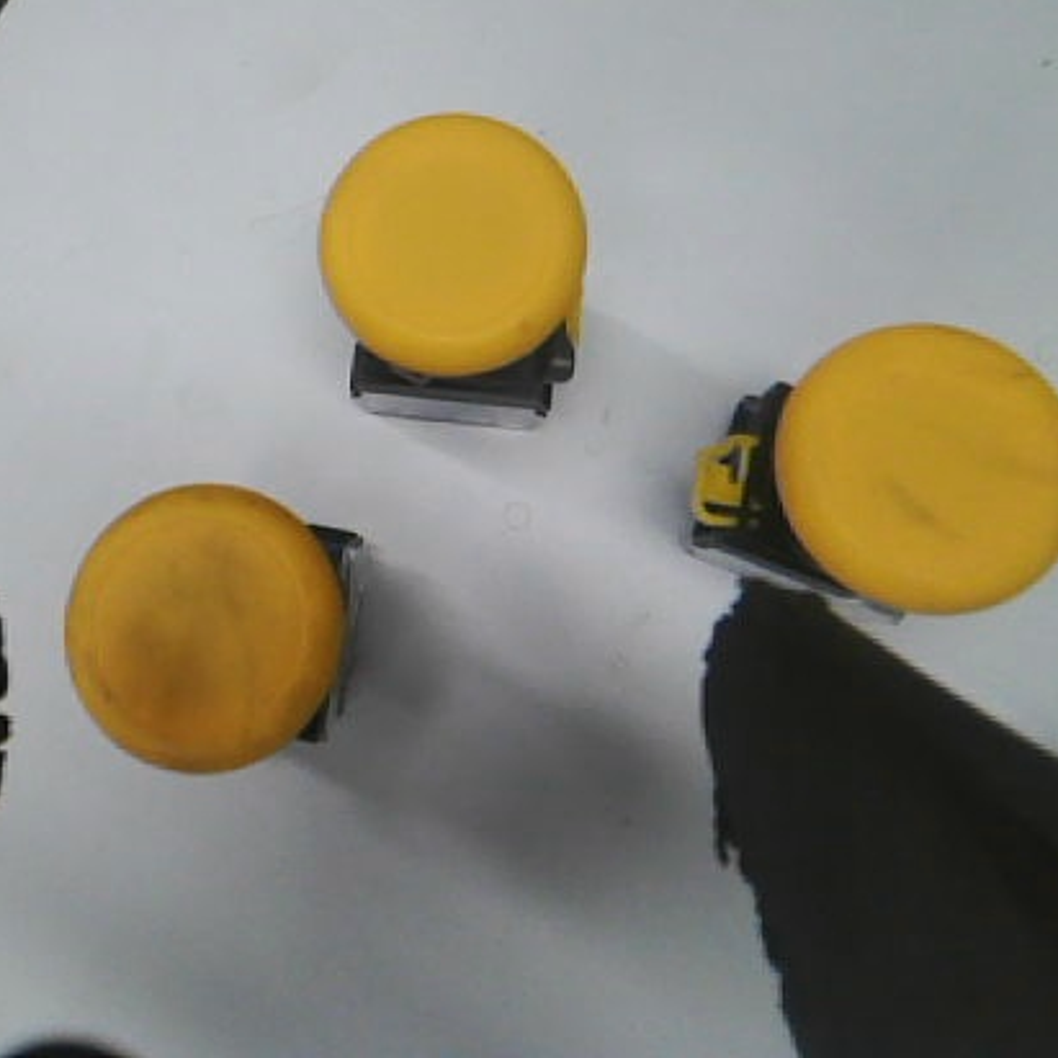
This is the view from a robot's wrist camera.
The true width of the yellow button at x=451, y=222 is 4 cm.
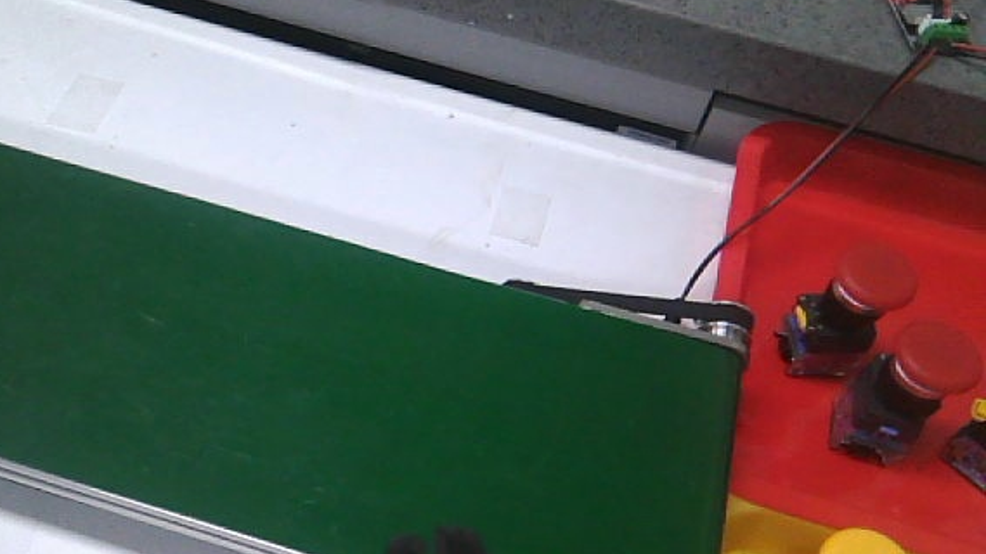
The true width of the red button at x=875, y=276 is 3 cm.
